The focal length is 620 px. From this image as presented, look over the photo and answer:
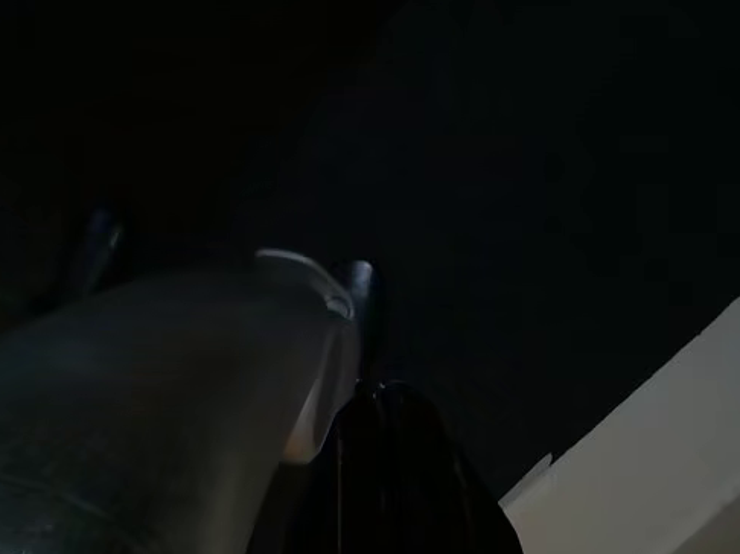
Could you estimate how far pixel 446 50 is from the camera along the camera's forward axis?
57.8cm

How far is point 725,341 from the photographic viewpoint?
630 mm

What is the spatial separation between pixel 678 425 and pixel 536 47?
0.402 metres

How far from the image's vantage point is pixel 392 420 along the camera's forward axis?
3.51 inches

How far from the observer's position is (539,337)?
63.2cm

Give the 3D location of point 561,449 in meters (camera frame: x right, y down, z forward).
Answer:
(0.199, 0.181, 0.645)

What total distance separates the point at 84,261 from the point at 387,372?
331 mm

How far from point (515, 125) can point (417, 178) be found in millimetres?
103

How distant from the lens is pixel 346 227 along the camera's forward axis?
23.90 inches

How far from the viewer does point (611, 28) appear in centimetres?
58.2

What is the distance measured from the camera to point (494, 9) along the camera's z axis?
0.574 meters

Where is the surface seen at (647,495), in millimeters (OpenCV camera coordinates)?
(289, 228, 646)

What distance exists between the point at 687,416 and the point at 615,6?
1.331 feet

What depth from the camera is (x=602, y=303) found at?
0.627 metres

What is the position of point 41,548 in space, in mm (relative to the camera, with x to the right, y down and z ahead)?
(-50, 42, 89)

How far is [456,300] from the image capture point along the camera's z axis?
626mm

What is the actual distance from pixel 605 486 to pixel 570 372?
12.9 centimetres

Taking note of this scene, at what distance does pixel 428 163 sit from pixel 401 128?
43 millimetres
